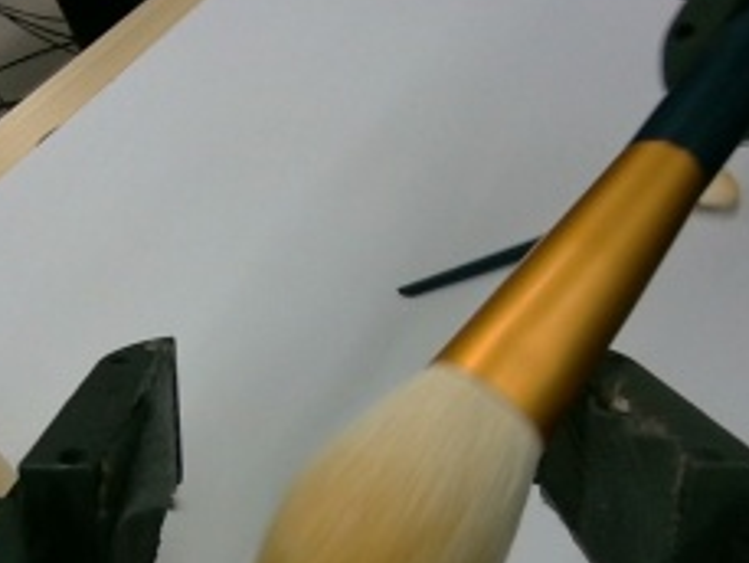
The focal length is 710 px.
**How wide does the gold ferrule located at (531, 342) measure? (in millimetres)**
14

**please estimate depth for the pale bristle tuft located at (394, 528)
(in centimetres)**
7.5

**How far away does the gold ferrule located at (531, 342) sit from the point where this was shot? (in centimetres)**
8.6

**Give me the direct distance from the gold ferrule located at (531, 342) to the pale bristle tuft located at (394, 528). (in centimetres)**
2.9

